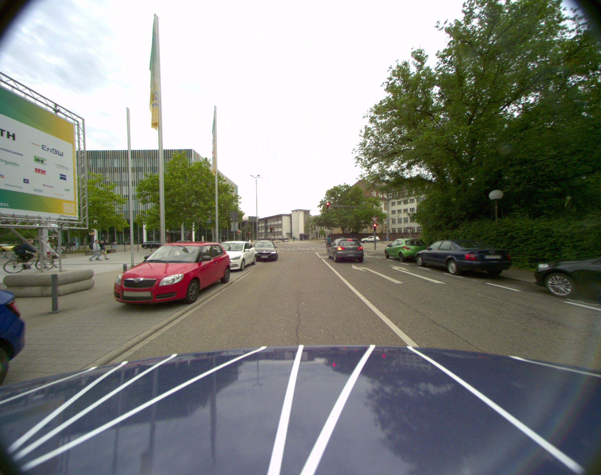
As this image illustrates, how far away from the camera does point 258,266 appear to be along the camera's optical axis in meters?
13.2

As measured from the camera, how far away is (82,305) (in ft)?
17.9

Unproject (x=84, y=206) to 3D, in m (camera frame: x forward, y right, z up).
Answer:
(6.85, -7.03, 1.09)

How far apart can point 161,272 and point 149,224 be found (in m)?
20.8

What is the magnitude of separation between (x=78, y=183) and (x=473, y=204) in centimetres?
1865

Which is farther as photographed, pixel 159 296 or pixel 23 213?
pixel 23 213

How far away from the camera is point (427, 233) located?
17258mm

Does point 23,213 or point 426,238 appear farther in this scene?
point 426,238

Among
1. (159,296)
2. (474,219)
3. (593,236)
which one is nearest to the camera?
(159,296)

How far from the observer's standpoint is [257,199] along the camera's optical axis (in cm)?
4371

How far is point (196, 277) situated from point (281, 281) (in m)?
3.62

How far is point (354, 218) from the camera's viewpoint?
52.5 meters

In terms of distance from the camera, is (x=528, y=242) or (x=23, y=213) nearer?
(x=23, y=213)

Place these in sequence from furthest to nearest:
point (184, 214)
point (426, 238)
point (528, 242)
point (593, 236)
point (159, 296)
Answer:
point (184, 214), point (426, 238), point (528, 242), point (593, 236), point (159, 296)

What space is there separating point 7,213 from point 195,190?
2015 cm

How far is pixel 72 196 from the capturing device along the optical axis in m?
6.46

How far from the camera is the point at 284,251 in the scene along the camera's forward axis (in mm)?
26798

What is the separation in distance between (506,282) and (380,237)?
43527 millimetres

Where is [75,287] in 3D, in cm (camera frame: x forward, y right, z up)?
(616, -659, -140)

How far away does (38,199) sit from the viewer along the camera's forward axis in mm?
5623

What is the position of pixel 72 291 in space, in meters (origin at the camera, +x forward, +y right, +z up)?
(6.06, -6.56, -1.48)

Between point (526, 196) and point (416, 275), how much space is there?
29.4 ft

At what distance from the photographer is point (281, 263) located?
14.3m
